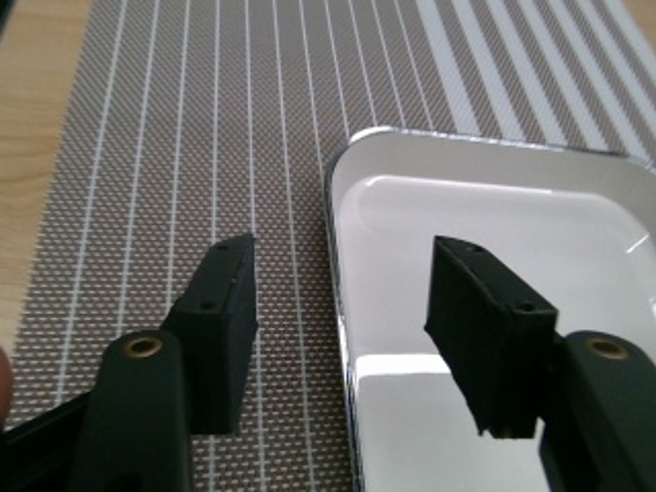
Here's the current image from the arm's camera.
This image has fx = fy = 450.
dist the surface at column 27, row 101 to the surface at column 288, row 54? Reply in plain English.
0.099 m
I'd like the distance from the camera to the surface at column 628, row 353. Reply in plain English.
The camera is 0.068 m from the surface at column 628, row 353.
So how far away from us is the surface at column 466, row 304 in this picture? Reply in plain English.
Around 0.085 m.
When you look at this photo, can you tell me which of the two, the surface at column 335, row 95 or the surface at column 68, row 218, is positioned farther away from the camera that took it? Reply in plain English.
My answer is the surface at column 335, row 95.
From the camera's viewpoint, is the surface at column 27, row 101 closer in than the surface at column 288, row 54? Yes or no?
yes
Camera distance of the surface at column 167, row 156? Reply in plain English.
About 0.148 m from the camera.
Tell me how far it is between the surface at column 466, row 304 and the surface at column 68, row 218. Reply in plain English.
About 0.114 m.
